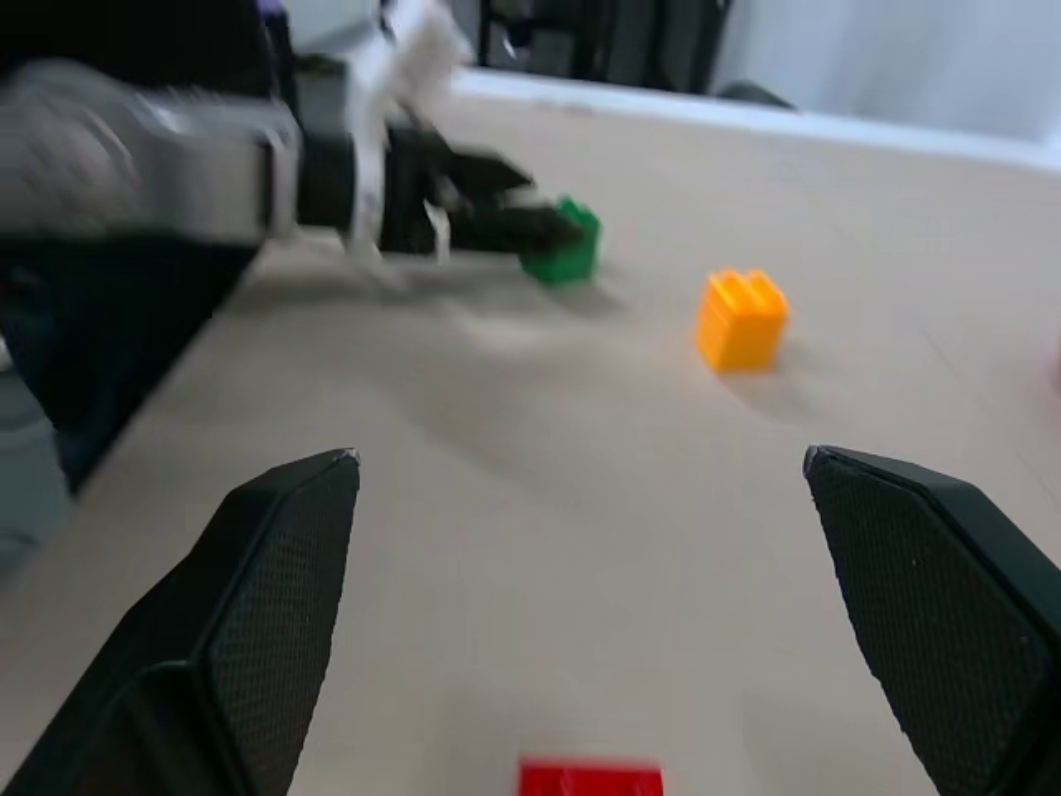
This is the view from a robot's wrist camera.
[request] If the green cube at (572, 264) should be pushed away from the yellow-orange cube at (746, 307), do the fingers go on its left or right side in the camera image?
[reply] Right
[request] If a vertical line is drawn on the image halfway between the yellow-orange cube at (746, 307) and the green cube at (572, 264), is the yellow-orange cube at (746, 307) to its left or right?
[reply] Right
